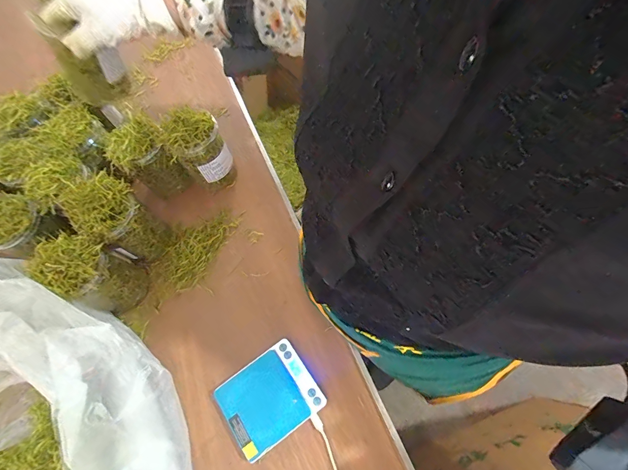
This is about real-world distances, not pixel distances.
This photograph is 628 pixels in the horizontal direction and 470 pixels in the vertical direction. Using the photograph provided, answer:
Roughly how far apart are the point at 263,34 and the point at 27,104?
17.43 inches

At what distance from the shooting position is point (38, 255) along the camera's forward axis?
40.8cm

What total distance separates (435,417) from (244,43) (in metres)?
1.149

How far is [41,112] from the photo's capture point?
21.05 inches

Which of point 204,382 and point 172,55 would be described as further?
point 172,55

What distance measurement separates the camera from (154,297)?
52.1 centimetres

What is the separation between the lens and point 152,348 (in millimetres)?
491

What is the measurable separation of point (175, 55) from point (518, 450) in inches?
46.05

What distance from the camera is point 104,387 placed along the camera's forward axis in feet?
1.173

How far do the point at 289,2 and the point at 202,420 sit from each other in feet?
1.809

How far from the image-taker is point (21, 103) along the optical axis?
53.1 centimetres

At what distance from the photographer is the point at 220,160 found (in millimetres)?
531

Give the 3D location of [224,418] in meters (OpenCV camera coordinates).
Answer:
(-0.124, 0.253, 0.437)

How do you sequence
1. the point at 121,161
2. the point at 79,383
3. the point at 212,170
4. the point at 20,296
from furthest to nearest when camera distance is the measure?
1. the point at 212,170
2. the point at 121,161
3. the point at 20,296
4. the point at 79,383

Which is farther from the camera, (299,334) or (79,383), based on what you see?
(299,334)

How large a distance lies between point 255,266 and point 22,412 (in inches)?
14.57

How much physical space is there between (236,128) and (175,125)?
0.581 feet

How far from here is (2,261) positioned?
436 millimetres

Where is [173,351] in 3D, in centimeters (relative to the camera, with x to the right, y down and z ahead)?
(-21.9, 18.0, 49.1)

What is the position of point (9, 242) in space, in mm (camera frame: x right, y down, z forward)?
(-437, 11, 451)

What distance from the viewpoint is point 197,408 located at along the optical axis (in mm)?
456

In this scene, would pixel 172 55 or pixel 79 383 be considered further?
pixel 172 55

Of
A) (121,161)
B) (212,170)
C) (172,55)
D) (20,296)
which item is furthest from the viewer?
(172,55)
